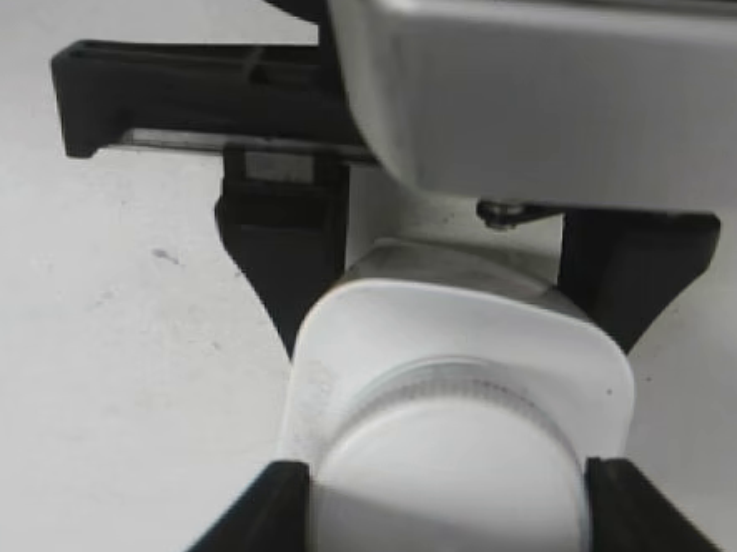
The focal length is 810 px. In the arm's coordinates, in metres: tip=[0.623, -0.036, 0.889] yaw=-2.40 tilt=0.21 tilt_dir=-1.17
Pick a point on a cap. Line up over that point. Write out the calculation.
Cap: pixel (450, 542)
Spot straight below the gripper: (450, 524)
Error right in the picture ≈ -0.002 m
Error up in the picture ≈ 0.004 m
Picture right, in the arm's axes = (cos(yaw), sin(yaw)) = (cos(-2.40), sin(-2.40)) = (-0.737, -0.675)
Picture up, in the arm's axes = (-sin(yaw), cos(yaw)) = (0.675, -0.737)
Move = error right * picture right + error up * picture up = -0.002 * (-0.737, -0.675) + 0.004 * (0.675, -0.737) = (0.004, -0.002) m
Goal = tip + move = (0.623, -0.036) + (0.004, -0.002) = (0.627, -0.038) m
Distance to move = sqrt(0.004^2 + (-0.002)^2) = 0.004 m
Already lined up (within 0.02 m)? 0.004 < 0.02, so yes
